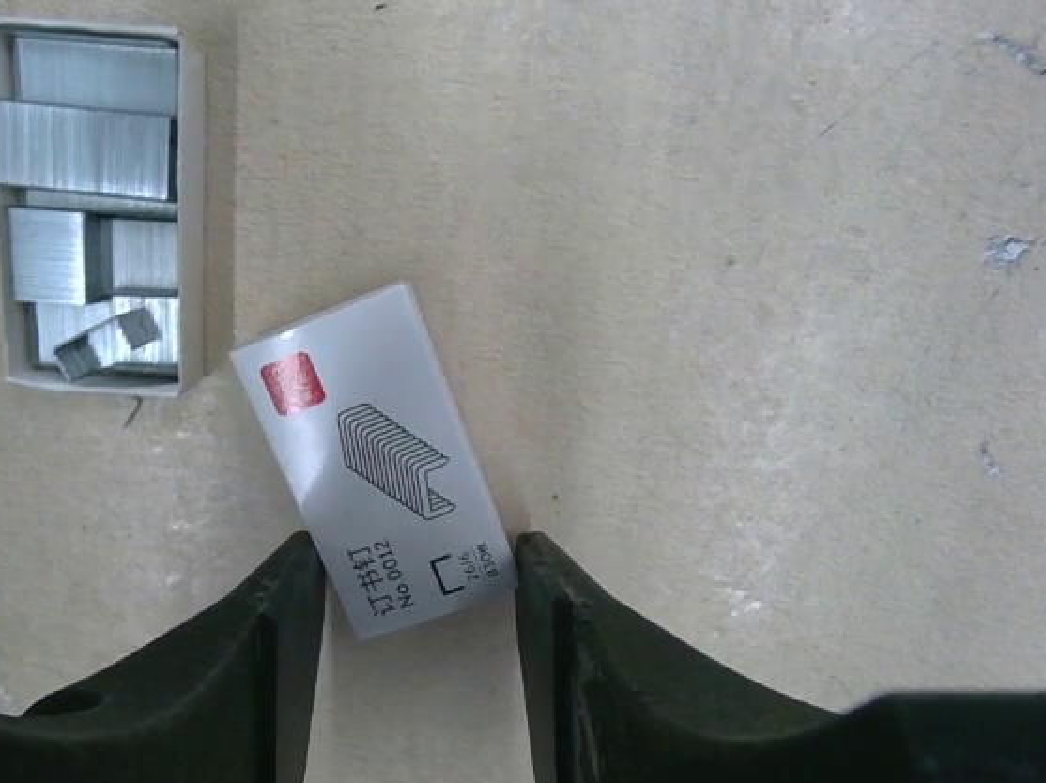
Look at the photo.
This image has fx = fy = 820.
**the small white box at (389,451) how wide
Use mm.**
29 mm

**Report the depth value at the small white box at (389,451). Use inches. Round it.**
5 in

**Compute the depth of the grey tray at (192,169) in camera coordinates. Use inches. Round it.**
5 in

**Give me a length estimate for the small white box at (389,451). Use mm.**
54 mm

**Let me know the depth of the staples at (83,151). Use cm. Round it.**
12 cm

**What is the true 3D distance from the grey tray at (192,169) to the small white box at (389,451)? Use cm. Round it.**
5 cm

